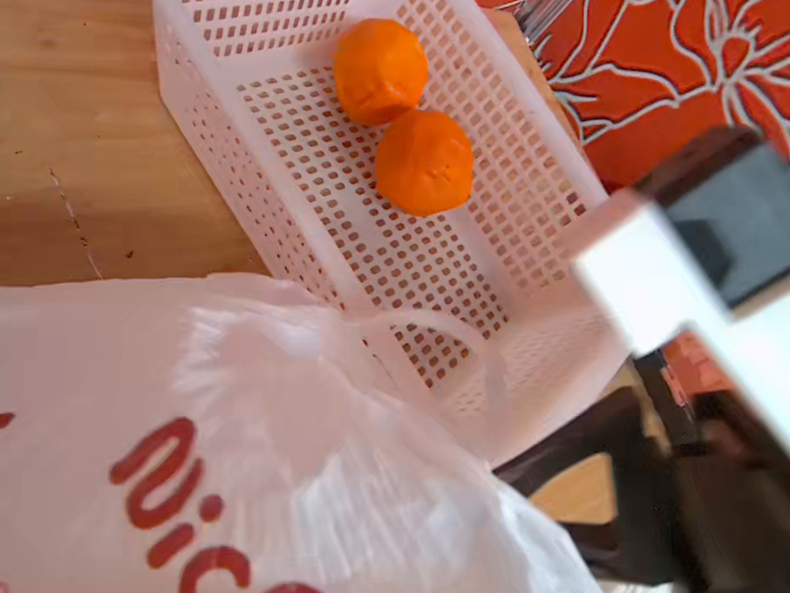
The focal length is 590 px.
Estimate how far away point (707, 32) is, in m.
0.635
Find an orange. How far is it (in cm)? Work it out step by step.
Position in the image: (377, 57)
Opposite edges: (336, 90), (422, 49)
Size in pixels = √((422 − 336)² + (90 − 49)²) = 95 px
Real size ≈ 7.3 cm
Distance = focal length × real size / size in pixels = 590 × 7.3 / 95 = 45.3 cm
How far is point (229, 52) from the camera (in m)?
0.434
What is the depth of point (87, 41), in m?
0.392
